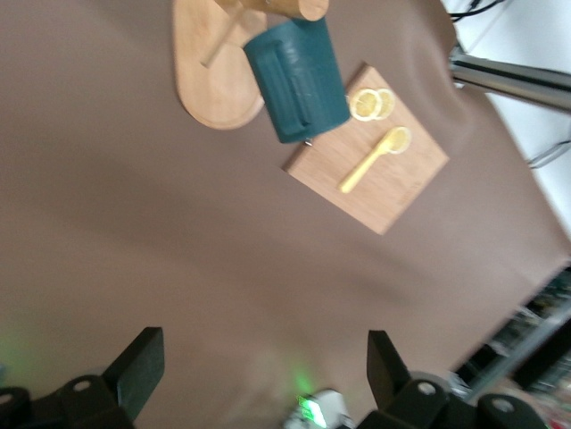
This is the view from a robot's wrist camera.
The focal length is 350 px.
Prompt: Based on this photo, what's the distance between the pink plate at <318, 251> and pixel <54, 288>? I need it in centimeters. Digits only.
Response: Pink plate not found

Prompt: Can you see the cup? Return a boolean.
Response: True

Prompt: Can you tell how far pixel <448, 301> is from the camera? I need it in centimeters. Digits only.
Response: 120.7

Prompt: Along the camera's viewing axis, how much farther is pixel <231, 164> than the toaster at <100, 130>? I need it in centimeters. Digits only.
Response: No toaster in view

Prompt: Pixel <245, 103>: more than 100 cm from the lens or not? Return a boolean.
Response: False

